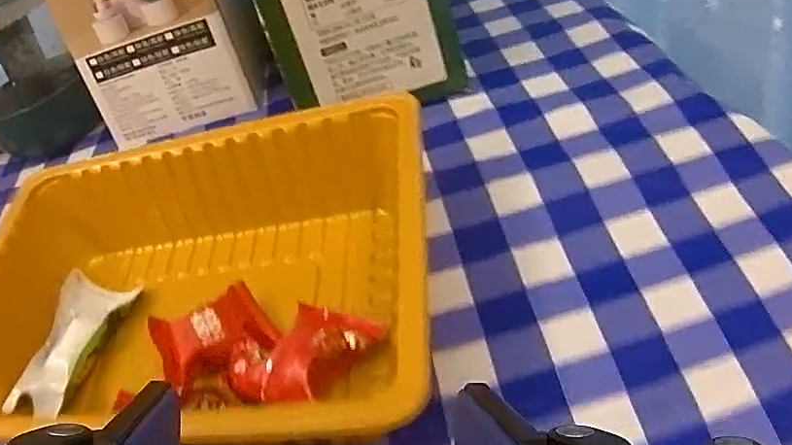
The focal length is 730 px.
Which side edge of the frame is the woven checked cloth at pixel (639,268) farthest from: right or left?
Left
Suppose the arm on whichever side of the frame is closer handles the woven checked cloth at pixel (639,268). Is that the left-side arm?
No
